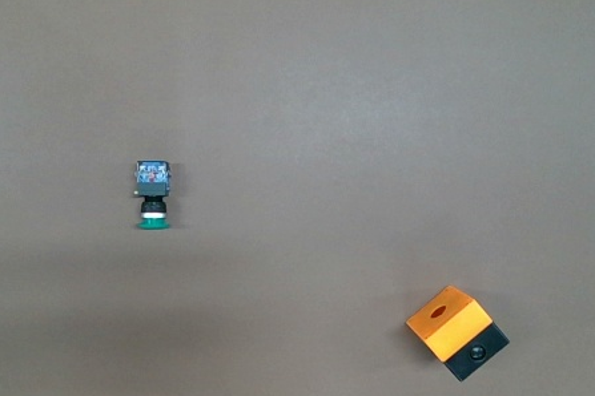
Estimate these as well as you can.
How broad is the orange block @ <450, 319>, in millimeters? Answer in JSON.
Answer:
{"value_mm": 71}
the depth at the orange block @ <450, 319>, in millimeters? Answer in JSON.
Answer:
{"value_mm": 566}
